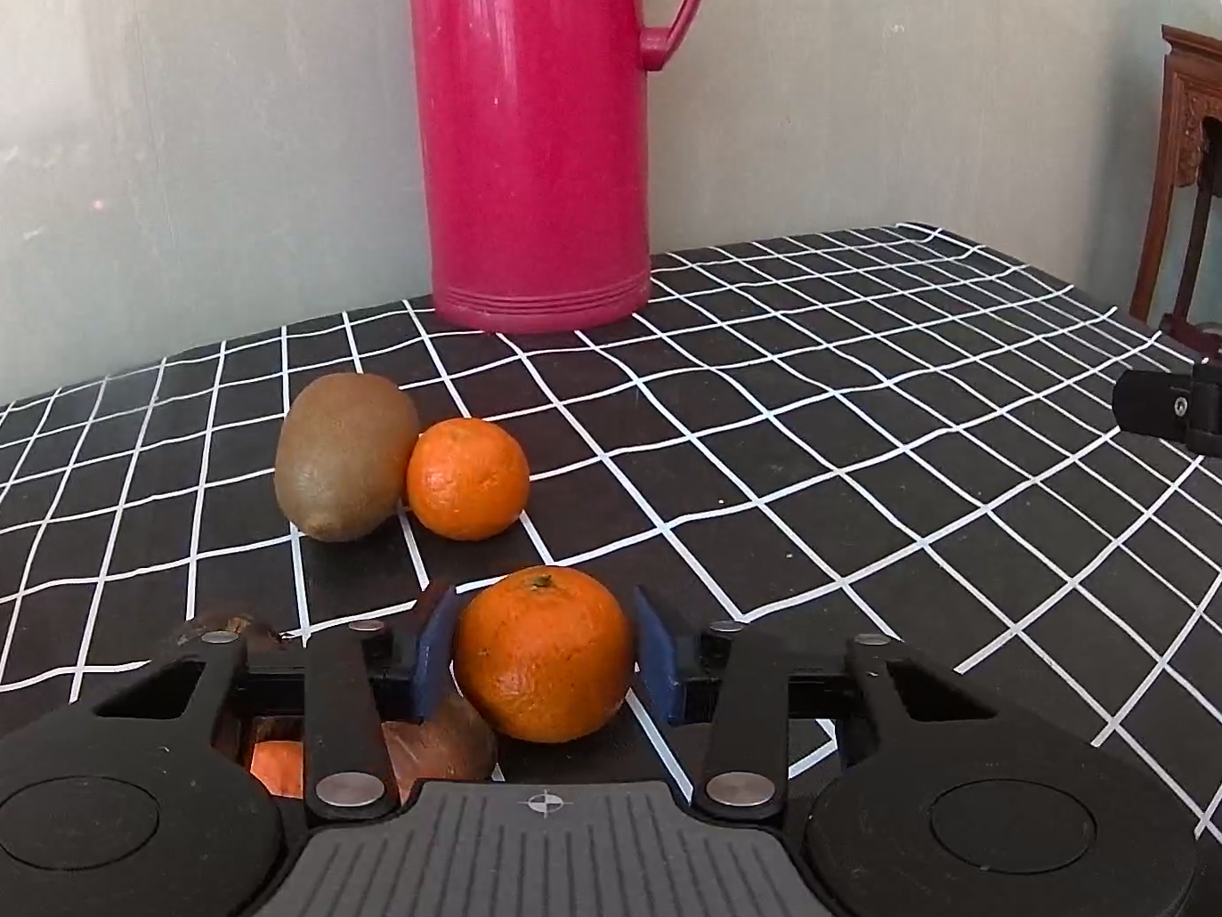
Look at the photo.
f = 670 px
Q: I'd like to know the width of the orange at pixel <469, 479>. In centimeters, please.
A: My estimate is 3.8 cm.
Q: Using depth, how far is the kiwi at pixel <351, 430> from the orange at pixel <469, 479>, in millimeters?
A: My estimate is 40 mm.
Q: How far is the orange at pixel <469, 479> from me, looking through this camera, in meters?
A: Around 0.199 m.
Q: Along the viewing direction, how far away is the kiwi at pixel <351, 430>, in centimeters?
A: 20.1 cm or so.
